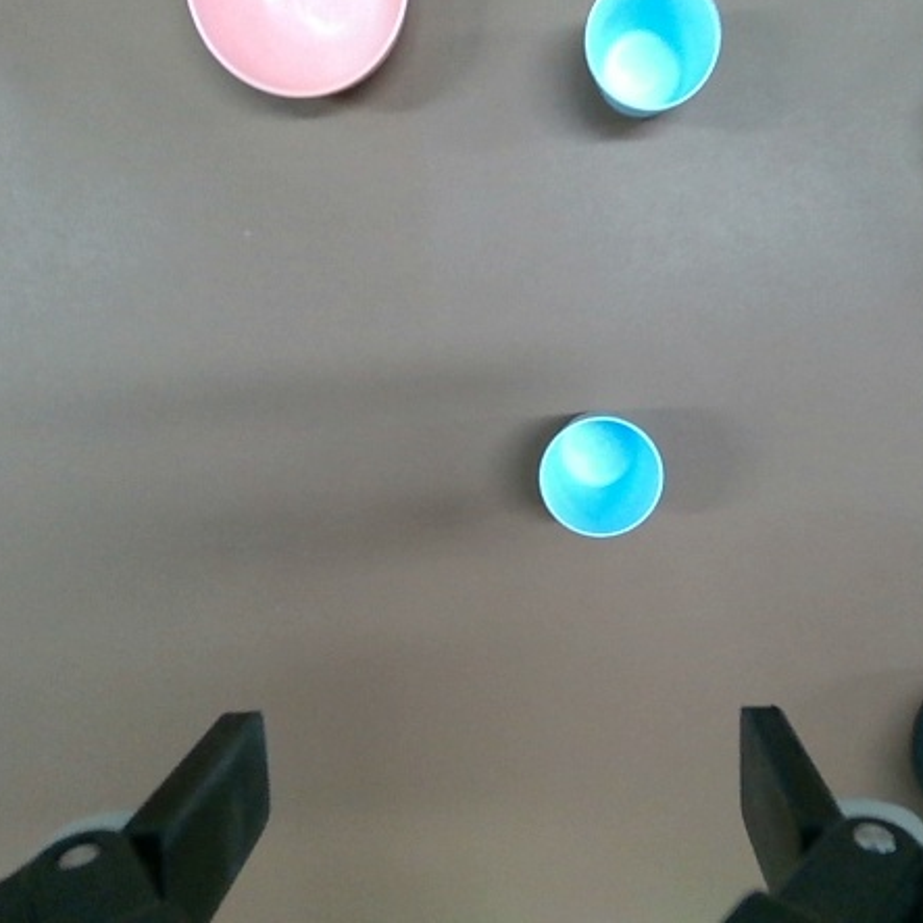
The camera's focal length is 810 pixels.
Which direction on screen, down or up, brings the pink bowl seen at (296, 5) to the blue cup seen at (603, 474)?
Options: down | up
down
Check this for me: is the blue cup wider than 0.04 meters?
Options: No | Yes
Yes
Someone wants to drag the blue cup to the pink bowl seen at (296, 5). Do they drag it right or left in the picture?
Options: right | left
left
